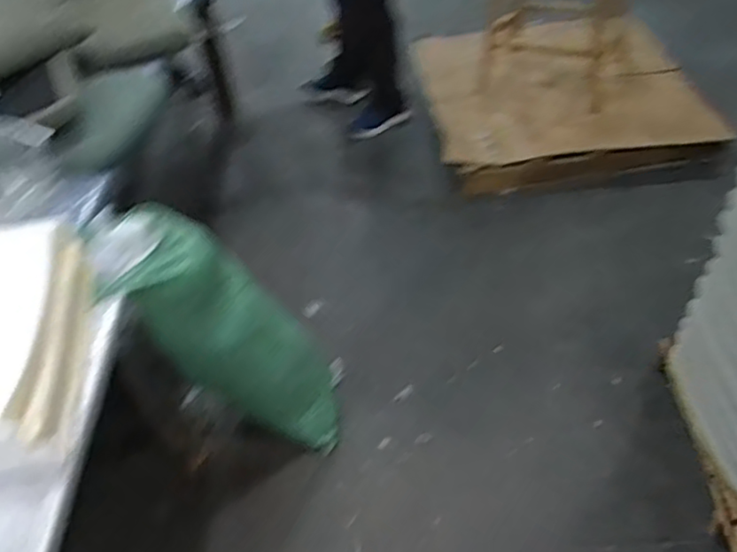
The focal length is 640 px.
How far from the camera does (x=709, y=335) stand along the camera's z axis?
137.8 centimetres

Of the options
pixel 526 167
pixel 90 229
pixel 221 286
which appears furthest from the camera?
pixel 526 167

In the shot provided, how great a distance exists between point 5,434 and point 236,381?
0.68 m

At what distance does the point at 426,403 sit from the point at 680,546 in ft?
2.22

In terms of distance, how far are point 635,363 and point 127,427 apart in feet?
4.26

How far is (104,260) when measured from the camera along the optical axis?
1287mm

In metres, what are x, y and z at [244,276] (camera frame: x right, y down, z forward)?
(-0.294, 0.001, 1.538)

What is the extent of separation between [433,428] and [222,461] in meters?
0.54

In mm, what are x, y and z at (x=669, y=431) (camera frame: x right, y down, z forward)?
(748, 388, 1561)

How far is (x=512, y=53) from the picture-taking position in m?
2.42

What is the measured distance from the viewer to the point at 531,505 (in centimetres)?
149.5

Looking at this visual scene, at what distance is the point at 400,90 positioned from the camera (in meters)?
2.58

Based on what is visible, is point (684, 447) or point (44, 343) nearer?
point (44, 343)

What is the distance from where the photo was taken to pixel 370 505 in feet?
5.07

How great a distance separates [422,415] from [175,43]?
136.7 centimetres

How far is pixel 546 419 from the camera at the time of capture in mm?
1605

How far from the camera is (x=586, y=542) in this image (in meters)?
1.42

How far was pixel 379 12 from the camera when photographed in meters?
2.35

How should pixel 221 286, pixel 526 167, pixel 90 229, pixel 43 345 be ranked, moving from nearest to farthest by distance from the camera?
pixel 43 345 < pixel 90 229 < pixel 221 286 < pixel 526 167

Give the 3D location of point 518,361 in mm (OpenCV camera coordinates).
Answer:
(395, 226, 1669)

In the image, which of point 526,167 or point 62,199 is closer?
point 62,199

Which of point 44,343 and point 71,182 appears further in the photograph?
point 71,182

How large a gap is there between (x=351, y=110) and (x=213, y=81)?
0.60 meters
